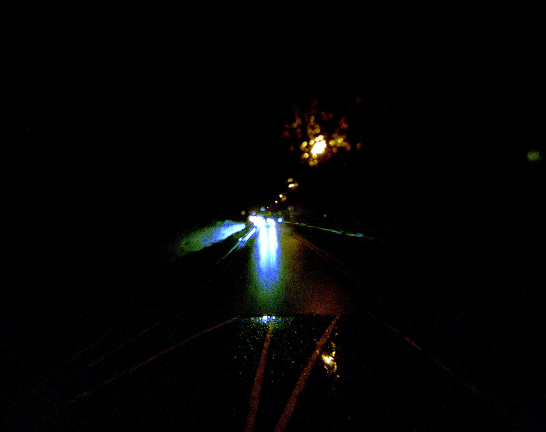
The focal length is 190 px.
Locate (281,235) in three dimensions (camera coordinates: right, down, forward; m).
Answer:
(0.66, 1.44, 16.15)

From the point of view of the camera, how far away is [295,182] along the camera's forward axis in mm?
19834

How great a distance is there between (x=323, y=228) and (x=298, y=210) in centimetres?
2170

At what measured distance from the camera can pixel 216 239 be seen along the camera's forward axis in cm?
1069

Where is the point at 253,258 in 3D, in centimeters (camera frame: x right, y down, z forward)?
(-83, 165, 778)

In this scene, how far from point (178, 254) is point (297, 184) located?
14.9 meters

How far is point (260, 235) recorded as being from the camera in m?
16.8

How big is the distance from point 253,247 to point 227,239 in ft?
11.2

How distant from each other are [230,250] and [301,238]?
5945 mm

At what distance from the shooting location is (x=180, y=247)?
6578 mm

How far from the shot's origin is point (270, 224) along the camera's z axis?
30817mm

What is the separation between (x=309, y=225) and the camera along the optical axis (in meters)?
26.8

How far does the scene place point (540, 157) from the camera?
5.08 metres

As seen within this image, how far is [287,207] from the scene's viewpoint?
6717 cm

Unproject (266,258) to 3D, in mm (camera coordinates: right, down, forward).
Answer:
(-302, 1607, 7612)

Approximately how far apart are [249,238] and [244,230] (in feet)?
20.2

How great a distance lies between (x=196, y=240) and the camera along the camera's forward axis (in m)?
7.96
